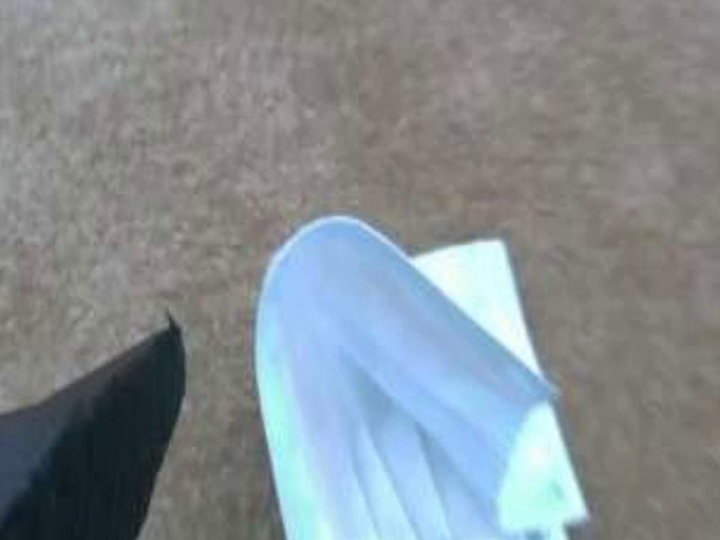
Q: Out of the paper at 409,422 and point 16,35, which is closer in?
A. point 16,35
B. the paper at 409,422
A: B. the paper at 409,422
Q: How far is the paper at 409,422 to point 714,30?
A. 0.096 m
B. 0.196 m
A: B. 0.196 m
Q: Which is the more distant of point 315,270 and point 714,30?
A. point 714,30
B. point 315,270
A: A. point 714,30
Q: How far from point 52,150 is point 16,35?
A. 0.109 m
B. 0.521 m
C. 0.238 m
D. 0.050 m
A: D. 0.050 m
Q: Please compute the straight-line distance between point 315,128 and point 586,67.
A. 0.110 m
B. 0.057 m
C. 0.212 m
D. 0.029 m
A: A. 0.110 m
Q: I'd like the distance from the camera to point 651,5.
A. 0.314 m
B. 0.208 m
C. 0.473 m
D. 0.138 m
A: A. 0.314 m
